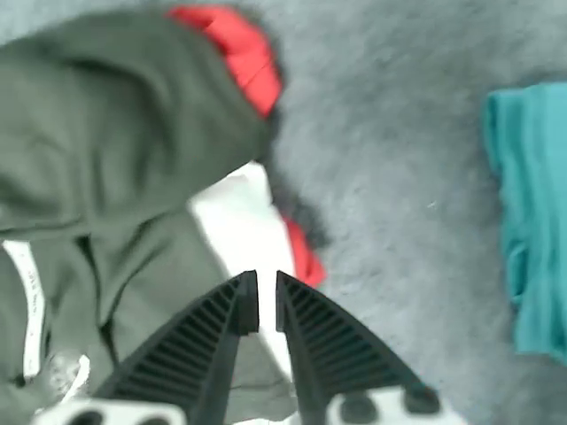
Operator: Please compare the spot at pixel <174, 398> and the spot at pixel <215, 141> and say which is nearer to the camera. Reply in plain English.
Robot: Comparing the spot at pixel <174, 398> with the spot at pixel <215, 141>, the nearer to the camera is the spot at pixel <174, 398>.
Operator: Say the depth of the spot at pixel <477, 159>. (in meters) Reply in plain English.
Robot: Along the camera's viewing axis, the spot at pixel <477, 159> is 0.191 m out.
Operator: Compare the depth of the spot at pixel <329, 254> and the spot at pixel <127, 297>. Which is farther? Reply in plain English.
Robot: Of the spot at pixel <329, 254> and the spot at pixel <127, 297>, the one farther from the camera is the spot at pixel <329, 254>.
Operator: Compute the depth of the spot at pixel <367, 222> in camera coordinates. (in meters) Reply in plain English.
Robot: By my estimate, the spot at pixel <367, 222> is 0.198 m from the camera.
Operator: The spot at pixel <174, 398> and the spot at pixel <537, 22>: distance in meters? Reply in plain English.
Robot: The segment joining the spot at pixel <174, 398> and the spot at pixel <537, 22> has a length of 0.205 m.
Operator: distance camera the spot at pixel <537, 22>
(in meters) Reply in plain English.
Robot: The distance from the camera to the spot at pixel <537, 22> is 0.177 m.
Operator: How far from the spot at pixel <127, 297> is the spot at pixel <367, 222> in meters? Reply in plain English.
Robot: Measured point to point, the spot at pixel <367, 222> and the spot at pixel <127, 297> are 0.115 m apart.
